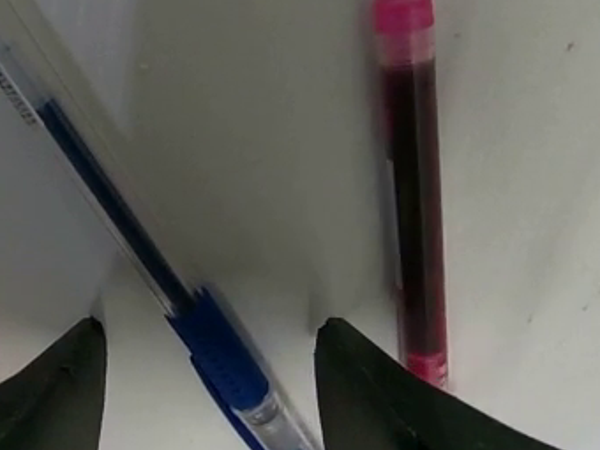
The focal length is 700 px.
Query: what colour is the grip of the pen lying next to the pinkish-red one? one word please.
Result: blue
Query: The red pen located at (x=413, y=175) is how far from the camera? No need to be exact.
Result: 131 millimeters
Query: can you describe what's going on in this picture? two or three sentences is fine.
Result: two pens lie on a pale, slightly speckled surface. one has a clear barrel with blue ink and a blue grip and lies at a slant, while the other is pinkish-red with a dark middle and lies nearly upright in the view. two dark gripper fingers poke in from the bottom.
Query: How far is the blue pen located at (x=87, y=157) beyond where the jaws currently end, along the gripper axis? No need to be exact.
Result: 13 millimeters
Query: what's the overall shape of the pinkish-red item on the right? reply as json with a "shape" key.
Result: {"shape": "cylinder"}
